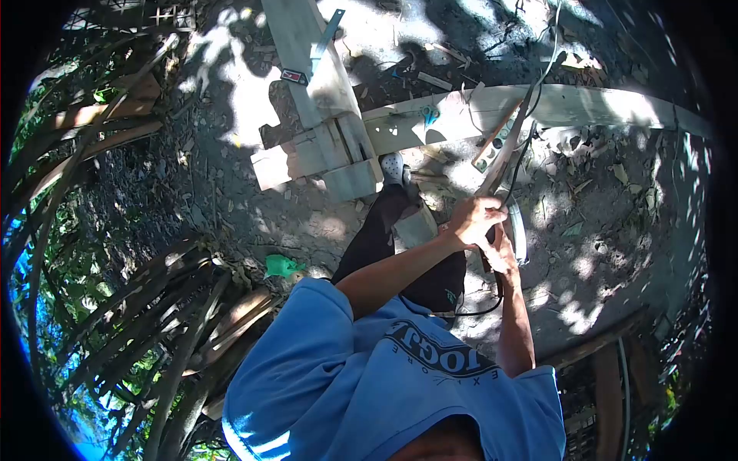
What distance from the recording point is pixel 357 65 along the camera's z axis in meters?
0.966

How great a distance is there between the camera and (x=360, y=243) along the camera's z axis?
0.688 meters

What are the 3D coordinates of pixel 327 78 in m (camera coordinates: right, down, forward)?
(-0.115, -0.469, 0.621)

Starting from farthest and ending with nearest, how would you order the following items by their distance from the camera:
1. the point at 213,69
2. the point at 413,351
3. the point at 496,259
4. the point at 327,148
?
the point at 213,69 → the point at 327,148 → the point at 496,259 → the point at 413,351

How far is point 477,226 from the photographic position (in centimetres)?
38.1

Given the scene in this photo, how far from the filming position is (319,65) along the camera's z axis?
60.5cm

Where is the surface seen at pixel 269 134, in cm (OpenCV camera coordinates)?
(-55.5, -55.1, 122.1)

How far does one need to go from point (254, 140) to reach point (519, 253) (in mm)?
1437

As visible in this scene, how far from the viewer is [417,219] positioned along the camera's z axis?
1115 mm

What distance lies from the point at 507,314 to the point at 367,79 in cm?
112.3

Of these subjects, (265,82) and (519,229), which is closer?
(519,229)

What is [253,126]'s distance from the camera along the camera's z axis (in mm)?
1225

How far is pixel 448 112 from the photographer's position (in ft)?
2.324

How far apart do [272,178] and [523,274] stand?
1519 mm

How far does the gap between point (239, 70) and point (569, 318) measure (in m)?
2.880

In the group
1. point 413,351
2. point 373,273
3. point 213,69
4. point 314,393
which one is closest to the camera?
point 314,393

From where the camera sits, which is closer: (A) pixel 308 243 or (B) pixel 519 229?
(B) pixel 519 229

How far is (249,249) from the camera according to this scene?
1661 millimetres

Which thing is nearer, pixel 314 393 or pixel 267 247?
pixel 314 393

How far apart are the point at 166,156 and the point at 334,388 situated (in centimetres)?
224.7

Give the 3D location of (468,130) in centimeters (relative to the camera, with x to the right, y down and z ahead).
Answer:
(49.2, -46.5, 97.0)

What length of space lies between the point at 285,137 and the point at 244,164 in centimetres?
37.8

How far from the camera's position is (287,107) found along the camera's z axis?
3.679ft
